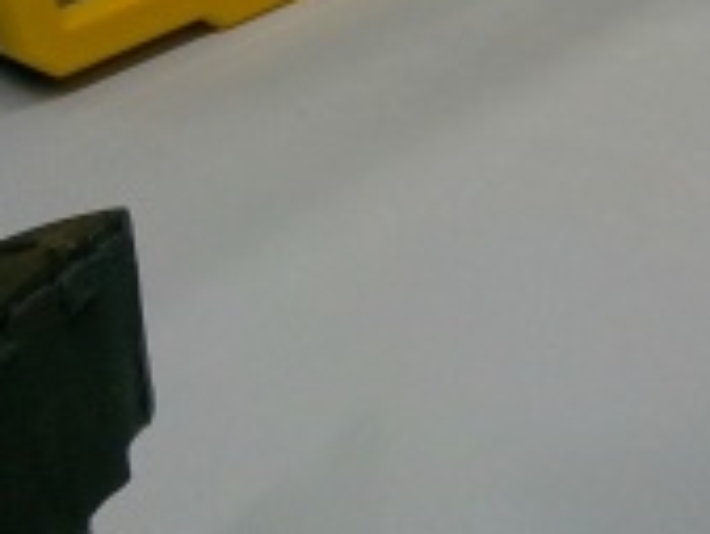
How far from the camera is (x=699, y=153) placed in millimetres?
264

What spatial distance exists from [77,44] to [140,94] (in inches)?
1.01

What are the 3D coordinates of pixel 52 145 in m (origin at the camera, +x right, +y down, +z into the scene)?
(-0.093, -0.039, 0.304)

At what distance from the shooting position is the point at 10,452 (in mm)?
78

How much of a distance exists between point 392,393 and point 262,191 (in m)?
0.090

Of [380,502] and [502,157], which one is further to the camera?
[502,157]

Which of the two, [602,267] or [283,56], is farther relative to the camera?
[283,56]

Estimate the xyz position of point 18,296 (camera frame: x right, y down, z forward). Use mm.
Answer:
(-27, 2, 81)

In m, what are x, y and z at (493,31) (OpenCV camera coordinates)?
(0.053, -0.090, 0.341)

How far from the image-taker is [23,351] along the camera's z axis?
7.9cm

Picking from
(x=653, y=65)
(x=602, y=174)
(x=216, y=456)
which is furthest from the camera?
(x=653, y=65)

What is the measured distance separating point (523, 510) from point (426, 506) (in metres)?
0.019

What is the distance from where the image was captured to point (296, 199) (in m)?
0.267

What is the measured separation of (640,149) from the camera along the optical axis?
269 mm

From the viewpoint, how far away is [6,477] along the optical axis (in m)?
0.077

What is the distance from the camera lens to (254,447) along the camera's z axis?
198 mm

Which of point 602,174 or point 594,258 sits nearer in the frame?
point 594,258

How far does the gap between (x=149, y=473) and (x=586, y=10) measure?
24.9 centimetres

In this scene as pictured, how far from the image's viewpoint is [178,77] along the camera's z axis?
0.333 m

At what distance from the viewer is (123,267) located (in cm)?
9.4

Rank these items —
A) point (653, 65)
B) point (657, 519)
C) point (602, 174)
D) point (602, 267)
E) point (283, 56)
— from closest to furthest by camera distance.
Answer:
1. point (657, 519)
2. point (602, 267)
3. point (602, 174)
4. point (653, 65)
5. point (283, 56)

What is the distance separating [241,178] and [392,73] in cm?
7.6

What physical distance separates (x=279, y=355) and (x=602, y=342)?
0.247ft
